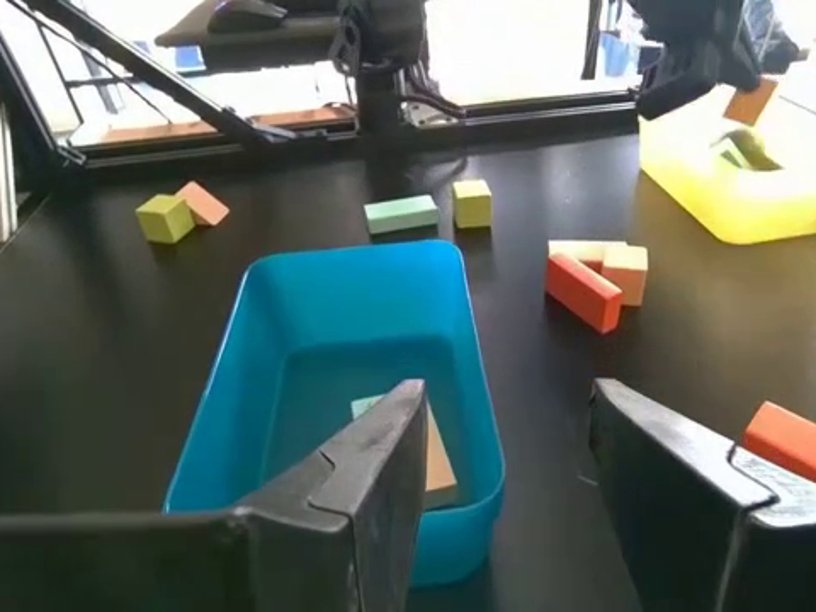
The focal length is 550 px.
As the image shows it, is the green block at (167,221) left or right of the blue tray at (352,322)?
=> left
If the blue tray at (352,322) were slid to the green block at (167,221), which way would it move in the image, down or up?
=> up
Compared with 2 cm, is the green block at (167,221) wider?
=> Yes.
